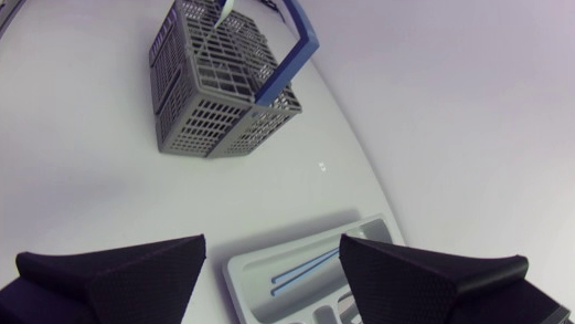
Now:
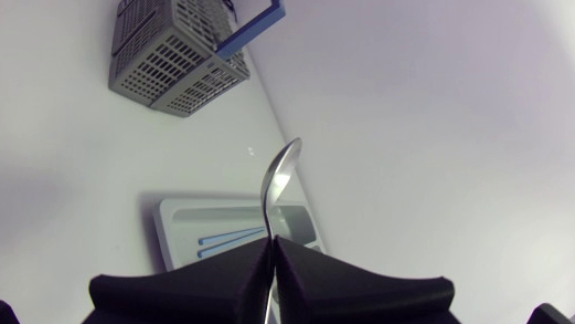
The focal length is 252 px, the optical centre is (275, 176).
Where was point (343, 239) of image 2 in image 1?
[425, 238]
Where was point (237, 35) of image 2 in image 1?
[276, 77]
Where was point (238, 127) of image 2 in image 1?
[306, 144]
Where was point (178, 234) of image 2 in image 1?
[248, 281]
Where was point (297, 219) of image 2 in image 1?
[374, 230]
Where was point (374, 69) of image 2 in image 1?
[437, 51]
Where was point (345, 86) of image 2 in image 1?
[411, 74]
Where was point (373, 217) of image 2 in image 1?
[453, 214]
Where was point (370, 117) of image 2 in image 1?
[441, 106]
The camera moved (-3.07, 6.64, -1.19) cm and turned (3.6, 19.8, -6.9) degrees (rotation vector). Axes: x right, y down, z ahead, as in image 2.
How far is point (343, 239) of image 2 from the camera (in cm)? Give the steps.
Match in image 1: (425, 238)
Lens distortion: too large to triangulate
Estimated depth ≈ 70.4 cm
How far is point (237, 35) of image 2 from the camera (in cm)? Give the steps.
Match in image 1: (276, 77)
Lens distortion: too large to triangulate
Estimated depth ≈ 23.5 cm
